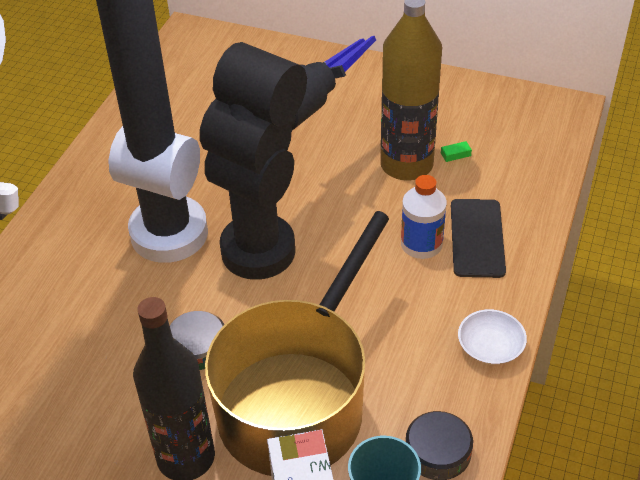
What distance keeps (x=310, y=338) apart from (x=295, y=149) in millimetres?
435

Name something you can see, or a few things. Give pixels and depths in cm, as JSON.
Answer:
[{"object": "phone", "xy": [477, 238], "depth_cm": 155.4}, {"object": "block", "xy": [456, 151], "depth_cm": 167.7}]

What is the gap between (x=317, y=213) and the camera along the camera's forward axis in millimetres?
1611

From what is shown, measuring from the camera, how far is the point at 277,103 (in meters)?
1.324

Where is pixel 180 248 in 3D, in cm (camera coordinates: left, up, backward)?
(20.9, -1.3, -152.8)

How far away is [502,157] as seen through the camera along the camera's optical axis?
1.689m

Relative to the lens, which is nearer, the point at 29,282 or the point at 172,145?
the point at 172,145

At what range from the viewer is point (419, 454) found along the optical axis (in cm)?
127.1

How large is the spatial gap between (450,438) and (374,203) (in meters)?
0.463

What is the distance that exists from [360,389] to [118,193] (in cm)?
60.4

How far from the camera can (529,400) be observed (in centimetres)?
239.7

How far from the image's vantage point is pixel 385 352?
142.3cm

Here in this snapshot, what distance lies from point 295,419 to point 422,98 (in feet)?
1.713

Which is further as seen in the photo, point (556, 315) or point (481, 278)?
point (556, 315)

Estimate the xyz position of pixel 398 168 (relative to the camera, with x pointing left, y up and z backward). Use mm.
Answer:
(-126, 115, -1642)

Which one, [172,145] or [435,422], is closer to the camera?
[435,422]

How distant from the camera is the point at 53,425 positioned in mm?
1355

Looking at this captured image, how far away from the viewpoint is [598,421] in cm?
235.3
